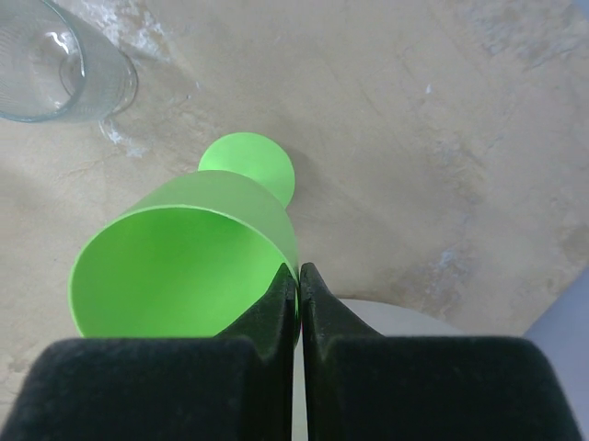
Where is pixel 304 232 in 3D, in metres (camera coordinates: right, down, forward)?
(0.003, 0.007, 0.356)

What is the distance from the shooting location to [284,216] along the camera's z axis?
156 mm

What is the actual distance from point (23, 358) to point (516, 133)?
21.22 inches

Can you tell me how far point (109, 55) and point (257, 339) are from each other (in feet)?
0.801

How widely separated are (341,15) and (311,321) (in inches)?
11.79

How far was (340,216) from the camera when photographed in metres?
0.356

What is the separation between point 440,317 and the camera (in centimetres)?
40.6

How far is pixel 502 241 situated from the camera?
1.278 ft

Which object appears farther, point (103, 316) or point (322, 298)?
point (103, 316)

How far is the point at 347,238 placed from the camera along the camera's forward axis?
364 mm

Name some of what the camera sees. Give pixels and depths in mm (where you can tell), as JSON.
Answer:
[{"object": "table", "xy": [442, 138], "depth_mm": 348}, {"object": "green wine glass", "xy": [184, 266]}, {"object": "clear glass", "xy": [55, 64]}]

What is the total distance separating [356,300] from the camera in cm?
36.7

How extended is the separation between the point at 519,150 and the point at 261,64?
268mm

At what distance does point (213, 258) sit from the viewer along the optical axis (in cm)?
19.5

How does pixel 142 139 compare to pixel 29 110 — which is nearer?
pixel 29 110

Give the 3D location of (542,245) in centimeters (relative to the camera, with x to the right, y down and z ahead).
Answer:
(27.0, 2.3, 39.8)

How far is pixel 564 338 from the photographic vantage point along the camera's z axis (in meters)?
0.415

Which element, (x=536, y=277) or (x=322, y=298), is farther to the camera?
(x=536, y=277)
